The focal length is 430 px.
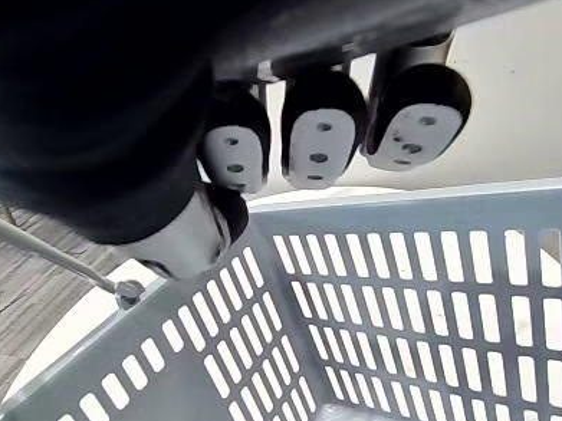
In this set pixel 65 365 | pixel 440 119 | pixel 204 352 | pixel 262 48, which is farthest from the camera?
pixel 204 352

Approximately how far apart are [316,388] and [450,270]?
157 mm

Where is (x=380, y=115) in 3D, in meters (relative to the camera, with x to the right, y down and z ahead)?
(0.021, -0.021, 0.098)

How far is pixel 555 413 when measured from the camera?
0.264 m

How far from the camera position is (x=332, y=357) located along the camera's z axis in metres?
0.334

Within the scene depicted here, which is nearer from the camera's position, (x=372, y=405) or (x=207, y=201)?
(x=207, y=201)

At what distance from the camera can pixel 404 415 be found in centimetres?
32.3

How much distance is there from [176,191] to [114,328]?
165 millimetres

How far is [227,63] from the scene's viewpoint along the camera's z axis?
0.063m

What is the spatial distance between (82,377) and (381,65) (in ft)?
0.614

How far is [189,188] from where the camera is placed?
0.263ft

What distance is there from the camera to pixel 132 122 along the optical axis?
59mm

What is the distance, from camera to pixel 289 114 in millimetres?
91

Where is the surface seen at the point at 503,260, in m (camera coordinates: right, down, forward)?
(0.111, 0.025, 0.237)

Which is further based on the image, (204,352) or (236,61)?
(204,352)

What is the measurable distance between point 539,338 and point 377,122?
0.674 ft

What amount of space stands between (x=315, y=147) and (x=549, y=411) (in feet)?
0.839

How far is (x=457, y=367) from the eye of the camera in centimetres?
28.4

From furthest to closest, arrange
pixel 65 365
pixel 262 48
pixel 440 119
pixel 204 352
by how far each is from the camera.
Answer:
pixel 204 352, pixel 65 365, pixel 440 119, pixel 262 48

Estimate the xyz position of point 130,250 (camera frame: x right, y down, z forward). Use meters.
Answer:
(-0.032, 0.008, 0.088)

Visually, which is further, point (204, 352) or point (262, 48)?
point (204, 352)

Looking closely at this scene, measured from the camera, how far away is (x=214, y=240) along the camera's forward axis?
103 millimetres

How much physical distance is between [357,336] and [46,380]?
0.204 m
